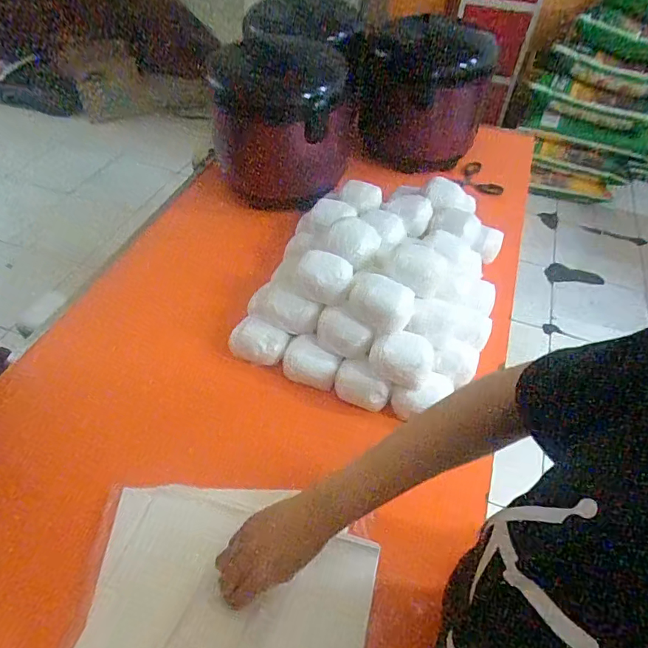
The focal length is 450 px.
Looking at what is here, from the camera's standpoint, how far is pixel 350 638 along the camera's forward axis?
1.476ft

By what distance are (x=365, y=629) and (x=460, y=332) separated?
360 mm

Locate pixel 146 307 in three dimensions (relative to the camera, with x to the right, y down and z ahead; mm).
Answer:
(-303, -28, 773)

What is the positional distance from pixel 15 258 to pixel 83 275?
3.63 inches

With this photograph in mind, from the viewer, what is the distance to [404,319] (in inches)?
22.77

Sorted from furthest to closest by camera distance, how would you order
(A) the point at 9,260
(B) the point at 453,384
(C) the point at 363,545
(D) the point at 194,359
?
(D) the point at 194,359, (A) the point at 9,260, (B) the point at 453,384, (C) the point at 363,545

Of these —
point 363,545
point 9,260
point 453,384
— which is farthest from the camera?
point 9,260

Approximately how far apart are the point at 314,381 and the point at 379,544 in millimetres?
214

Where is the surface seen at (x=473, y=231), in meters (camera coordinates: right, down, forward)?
(0.240, -0.149, 0.728)

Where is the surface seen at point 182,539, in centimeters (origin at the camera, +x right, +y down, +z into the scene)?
(-15.5, 23.7, 49.8)

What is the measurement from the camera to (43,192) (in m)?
0.666

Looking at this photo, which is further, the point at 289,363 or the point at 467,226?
the point at 467,226

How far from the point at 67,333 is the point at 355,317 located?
1.556 feet

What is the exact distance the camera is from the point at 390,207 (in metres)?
0.710

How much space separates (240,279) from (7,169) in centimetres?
37.5

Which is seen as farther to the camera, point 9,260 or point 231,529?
point 9,260

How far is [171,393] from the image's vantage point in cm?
78.7

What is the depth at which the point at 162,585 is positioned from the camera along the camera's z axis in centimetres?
47.0

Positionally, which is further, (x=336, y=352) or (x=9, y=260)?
(x=9, y=260)

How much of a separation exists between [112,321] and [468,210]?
60.8 cm

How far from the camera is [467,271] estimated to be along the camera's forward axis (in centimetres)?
67.9

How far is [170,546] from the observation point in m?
0.491

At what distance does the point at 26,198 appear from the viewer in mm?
661
